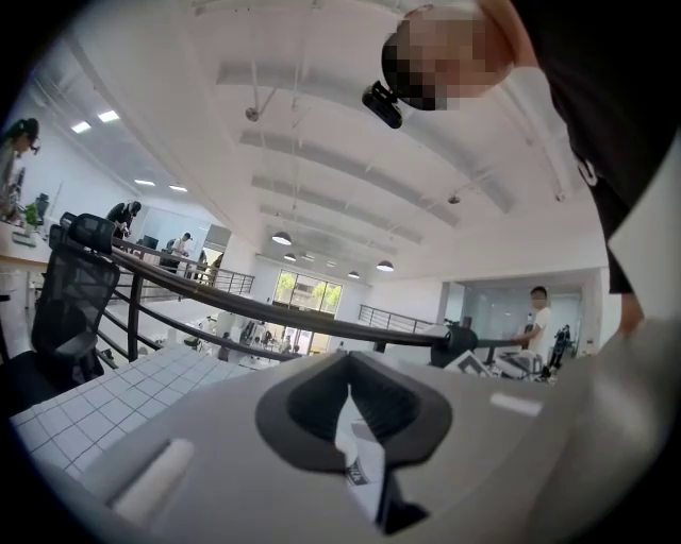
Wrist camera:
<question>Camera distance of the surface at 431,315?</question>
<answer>165.7 in</answer>
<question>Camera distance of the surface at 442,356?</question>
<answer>29.0 in</answer>
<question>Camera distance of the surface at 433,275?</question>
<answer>177.1 in</answer>
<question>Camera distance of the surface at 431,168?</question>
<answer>98.9 in</answer>
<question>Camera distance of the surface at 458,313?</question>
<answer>169.5 in</answer>
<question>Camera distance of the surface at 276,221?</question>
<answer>230.0 in</answer>
